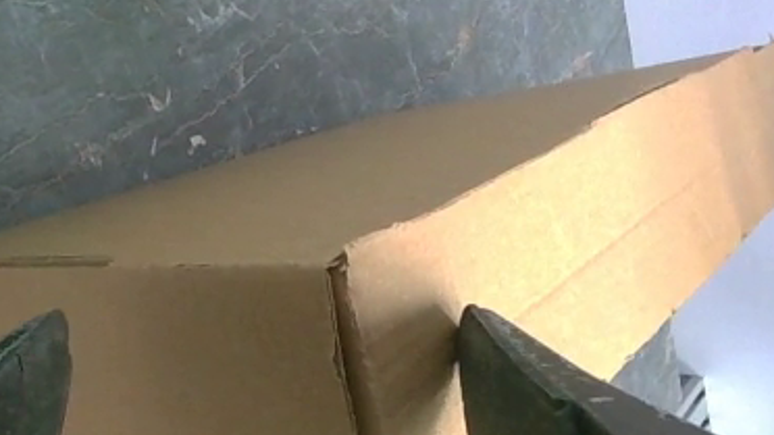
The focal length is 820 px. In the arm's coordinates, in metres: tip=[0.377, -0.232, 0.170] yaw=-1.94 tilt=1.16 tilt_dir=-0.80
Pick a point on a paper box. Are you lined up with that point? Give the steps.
Paper box: at (263, 304)
Spot straight below the gripper: (260, 329)
Offset right in the image ≈ -0.008 m
Offset up in the image ≈ 0.004 m
Image right, in the arm's axes = (cos(yaw), sin(yaw)) = (cos(-1.94), sin(-1.94)) = (-0.361, -0.933)
Image up, in the arm's axes = (-sin(yaw), cos(yaw)) = (0.933, -0.361)
Move = offset right × image right + offset up × image up = -0.008 × (-0.361, -0.933) + 0.004 × (0.933, -0.361) = (0.007, 0.006) m
Goal = tip + move = (0.377, -0.232) + (0.007, 0.006) = (0.384, -0.226) m
Length of the move = √(0.007² + 0.006²) = 0.009 m
Lined up (within 0.02 m)? 0.009 < 0.02, so yes
